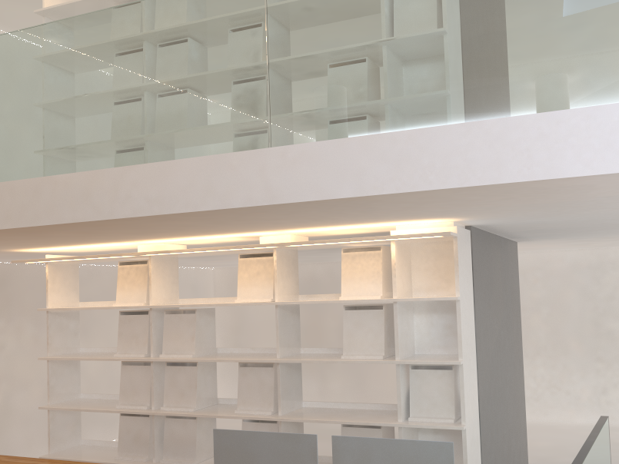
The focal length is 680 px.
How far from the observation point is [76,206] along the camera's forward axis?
3.04 meters

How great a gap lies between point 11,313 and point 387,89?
4.69 m

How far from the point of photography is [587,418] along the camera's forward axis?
22.9 ft

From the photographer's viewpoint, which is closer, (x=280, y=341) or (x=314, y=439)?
(x=314, y=439)

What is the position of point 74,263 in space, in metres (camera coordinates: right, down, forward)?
(-1.69, 0.23, 4.97)

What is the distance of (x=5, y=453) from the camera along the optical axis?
5875mm

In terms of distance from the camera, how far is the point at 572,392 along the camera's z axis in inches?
278

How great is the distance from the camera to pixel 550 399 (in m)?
7.15

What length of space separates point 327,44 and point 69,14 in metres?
2.88

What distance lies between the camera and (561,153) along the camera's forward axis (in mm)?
2198

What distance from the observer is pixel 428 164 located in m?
2.38

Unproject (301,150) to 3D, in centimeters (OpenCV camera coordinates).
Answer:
(-3, -31, 259)

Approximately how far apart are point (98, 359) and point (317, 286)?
4.23 m

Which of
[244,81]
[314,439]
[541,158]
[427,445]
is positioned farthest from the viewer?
[244,81]

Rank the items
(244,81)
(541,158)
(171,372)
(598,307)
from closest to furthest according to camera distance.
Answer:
(541,158) → (244,81) → (171,372) → (598,307)

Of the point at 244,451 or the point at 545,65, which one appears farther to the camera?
the point at 244,451

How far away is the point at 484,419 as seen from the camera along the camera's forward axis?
3.89 metres

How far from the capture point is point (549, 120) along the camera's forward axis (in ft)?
7.28

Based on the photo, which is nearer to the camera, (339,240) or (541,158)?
(541,158)

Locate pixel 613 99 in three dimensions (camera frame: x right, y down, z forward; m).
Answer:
(1.01, -0.44, 2.24)

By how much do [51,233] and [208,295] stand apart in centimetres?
540

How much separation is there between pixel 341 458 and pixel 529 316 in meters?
5.31

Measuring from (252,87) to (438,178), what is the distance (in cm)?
92
